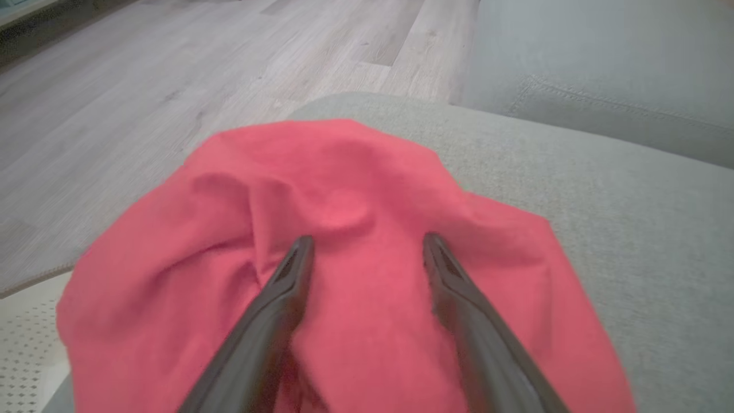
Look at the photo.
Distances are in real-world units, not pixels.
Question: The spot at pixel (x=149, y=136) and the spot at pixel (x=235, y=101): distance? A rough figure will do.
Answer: 0.26 m

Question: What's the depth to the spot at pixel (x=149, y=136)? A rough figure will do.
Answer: 0.78 m

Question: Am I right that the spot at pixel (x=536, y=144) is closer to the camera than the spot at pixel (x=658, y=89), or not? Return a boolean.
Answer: true

